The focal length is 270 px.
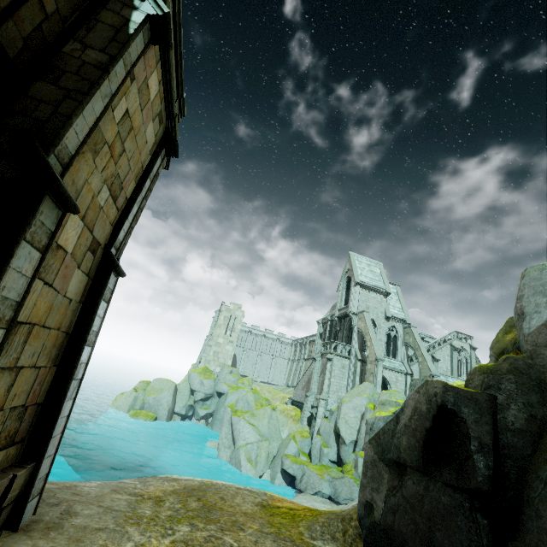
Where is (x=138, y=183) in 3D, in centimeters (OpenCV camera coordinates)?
(-416, -277, 841)

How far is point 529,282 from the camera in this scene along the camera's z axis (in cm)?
752

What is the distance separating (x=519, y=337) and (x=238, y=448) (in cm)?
2783

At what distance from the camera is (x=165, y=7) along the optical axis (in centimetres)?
584

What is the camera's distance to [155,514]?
7.52 metres

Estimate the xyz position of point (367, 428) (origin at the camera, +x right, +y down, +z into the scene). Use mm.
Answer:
(3329, 5468, 9641)

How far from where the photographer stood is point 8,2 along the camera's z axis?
13.8 feet

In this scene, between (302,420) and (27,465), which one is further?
(302,420)

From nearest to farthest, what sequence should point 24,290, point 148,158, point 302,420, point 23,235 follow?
point 23,235 < point 24,290 < point 148,158 < point 302,420

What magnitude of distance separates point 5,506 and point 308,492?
909 inches

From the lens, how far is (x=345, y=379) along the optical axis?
3250cm

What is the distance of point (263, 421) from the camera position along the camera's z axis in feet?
98.3

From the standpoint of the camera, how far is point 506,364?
7035 millimetres

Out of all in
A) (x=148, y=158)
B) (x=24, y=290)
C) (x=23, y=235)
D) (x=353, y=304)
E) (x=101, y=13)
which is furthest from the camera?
(x=353, y=304)

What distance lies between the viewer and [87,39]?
5.13 metres

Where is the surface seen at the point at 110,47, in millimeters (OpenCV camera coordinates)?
(-3100, -4304, 5207)

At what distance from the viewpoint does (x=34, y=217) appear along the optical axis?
13.0 ft

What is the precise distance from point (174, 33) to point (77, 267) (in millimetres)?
6937

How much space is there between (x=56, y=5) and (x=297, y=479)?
3035 centimetres

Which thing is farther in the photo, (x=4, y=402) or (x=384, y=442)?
(x=384, y=442)

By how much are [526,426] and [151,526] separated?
9281mm

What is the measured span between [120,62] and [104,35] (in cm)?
50

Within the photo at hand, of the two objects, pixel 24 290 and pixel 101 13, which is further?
pixel 101 13
